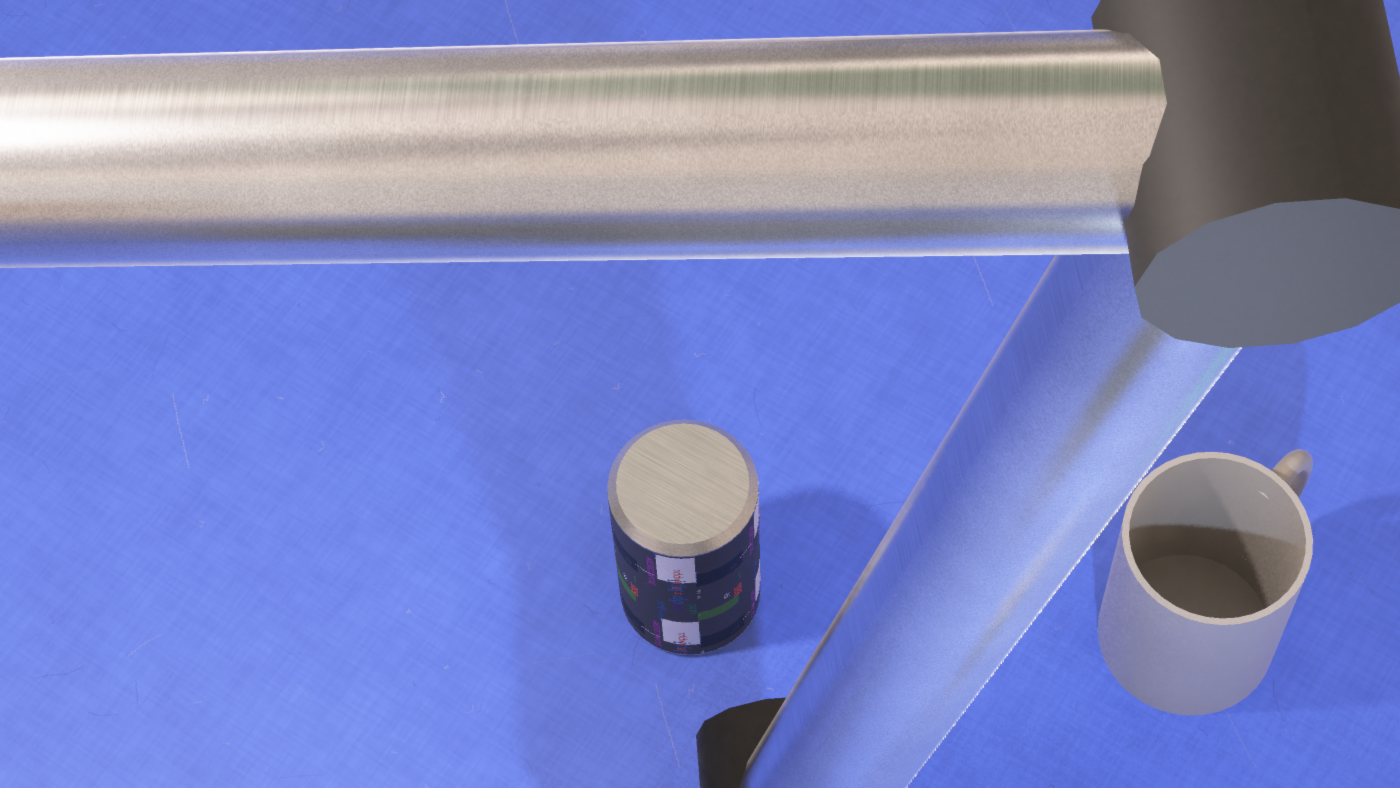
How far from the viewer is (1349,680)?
4.365 ft

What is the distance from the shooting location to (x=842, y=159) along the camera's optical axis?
702mm

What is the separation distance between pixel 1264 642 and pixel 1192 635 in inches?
1.64

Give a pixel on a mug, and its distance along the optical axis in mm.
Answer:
(1205, 566), 1354 mm

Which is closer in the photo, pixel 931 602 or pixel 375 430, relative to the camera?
pixel 931 602

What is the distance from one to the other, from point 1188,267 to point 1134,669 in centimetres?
64.3

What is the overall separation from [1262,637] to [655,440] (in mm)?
279

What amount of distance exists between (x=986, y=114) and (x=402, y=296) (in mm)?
771

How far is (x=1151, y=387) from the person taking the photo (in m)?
0.770

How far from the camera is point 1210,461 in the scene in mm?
1267

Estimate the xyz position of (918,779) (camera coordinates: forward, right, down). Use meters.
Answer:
(1.314, 0.100, 0.176)

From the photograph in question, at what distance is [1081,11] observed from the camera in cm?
150.3

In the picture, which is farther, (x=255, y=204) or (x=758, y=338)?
(x=758, y=338)

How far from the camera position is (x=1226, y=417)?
139.4 centimetres

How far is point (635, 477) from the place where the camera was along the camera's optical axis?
1.252 m

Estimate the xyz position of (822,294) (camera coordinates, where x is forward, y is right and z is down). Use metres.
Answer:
(1.430, 0.061, -0.050)

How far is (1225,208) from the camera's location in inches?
26.30

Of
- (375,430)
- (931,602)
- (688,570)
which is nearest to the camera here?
(931,602)
